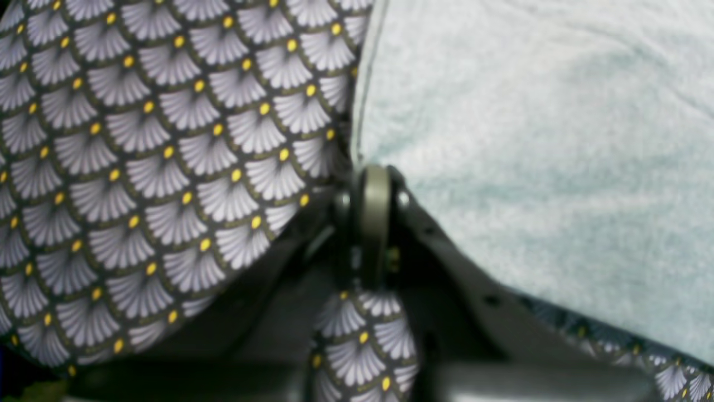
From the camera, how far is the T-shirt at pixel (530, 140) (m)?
~0.165 m
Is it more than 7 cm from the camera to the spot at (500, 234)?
Yes
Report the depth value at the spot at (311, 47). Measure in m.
~0.175 m
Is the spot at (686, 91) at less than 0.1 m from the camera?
No
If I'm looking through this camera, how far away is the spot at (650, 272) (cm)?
~17.4 cm
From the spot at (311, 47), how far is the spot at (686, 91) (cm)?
~23.1 cm
